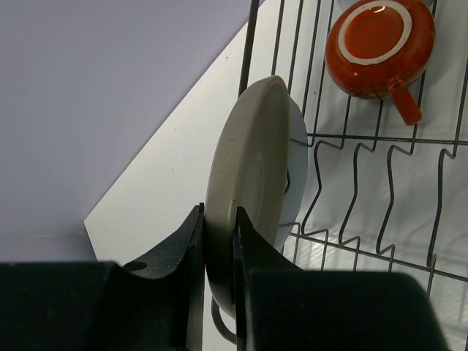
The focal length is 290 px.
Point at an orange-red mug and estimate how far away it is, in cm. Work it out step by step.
Pixel: (381, 42)
Opposite edges: (326, 47), (426, 64)
Span in the image = √((426 - 326)² + (64 - 47)²) = 101 px
Real span ≈ 7.8 cm
Distance = focal length · real span / span in the image = 290 · 7.8 / 101 = 22.4 cm
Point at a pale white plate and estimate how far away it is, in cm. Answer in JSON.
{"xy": [244, 145], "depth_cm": 12.0}
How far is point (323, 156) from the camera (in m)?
0.32
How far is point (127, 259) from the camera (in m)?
0.50
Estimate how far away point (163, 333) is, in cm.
6.2
